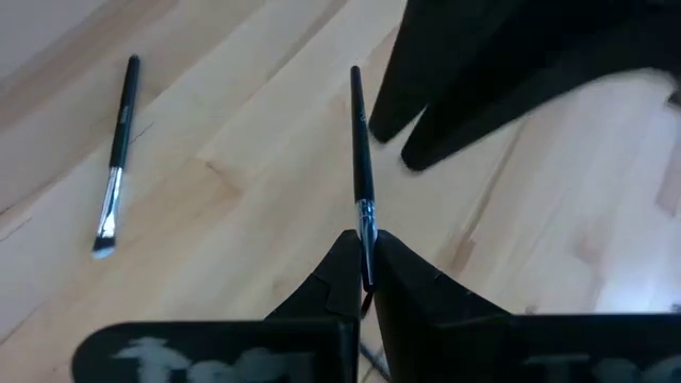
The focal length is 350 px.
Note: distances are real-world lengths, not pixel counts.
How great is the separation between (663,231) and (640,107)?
12.4 centimetres

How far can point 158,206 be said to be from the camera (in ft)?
0.701

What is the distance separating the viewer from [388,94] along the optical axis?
0.102m

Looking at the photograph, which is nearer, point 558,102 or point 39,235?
point 39,235

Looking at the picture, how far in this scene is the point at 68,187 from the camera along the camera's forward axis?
0.674ft

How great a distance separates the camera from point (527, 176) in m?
0.284

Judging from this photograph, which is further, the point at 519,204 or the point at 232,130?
the point at 519,204

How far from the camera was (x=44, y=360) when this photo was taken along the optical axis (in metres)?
0.181

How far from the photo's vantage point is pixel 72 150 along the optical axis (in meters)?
0.211

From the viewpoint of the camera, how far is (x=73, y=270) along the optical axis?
19.4 cm

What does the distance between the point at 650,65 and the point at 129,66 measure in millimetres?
267

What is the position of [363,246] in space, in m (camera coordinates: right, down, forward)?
(0.007, 0.016, 0.096)

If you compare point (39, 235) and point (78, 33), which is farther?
point (78, 33)

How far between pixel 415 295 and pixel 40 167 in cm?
23.9

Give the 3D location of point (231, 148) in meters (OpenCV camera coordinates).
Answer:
(-0.072, -0.027, 0.235)

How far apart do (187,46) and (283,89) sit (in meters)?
0.075

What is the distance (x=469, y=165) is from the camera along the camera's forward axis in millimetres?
274
